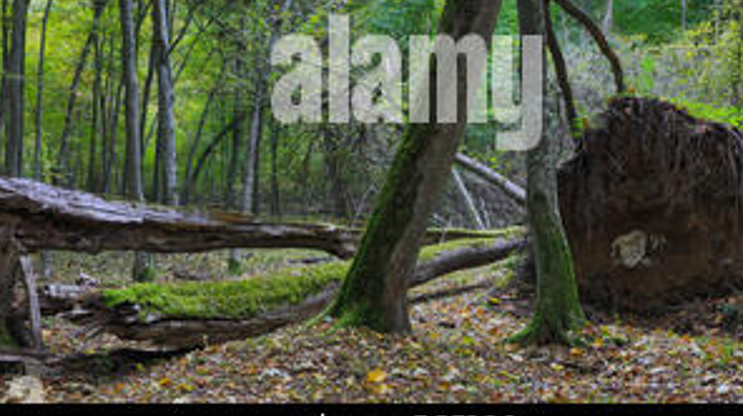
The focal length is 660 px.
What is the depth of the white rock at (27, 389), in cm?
431.2
